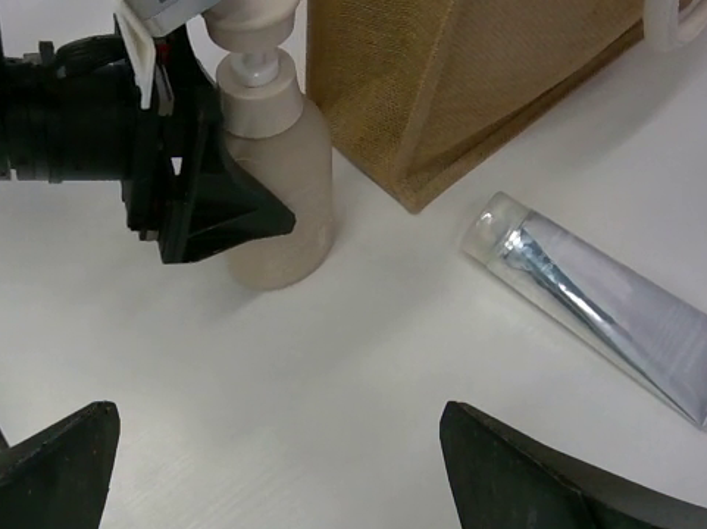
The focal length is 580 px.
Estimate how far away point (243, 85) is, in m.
0.29
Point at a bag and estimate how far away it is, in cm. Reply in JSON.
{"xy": [429, 74], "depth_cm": 34.0}
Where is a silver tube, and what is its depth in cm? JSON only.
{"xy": [678, 350], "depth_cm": 37.2}
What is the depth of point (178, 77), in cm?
26.1
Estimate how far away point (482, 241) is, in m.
0.39
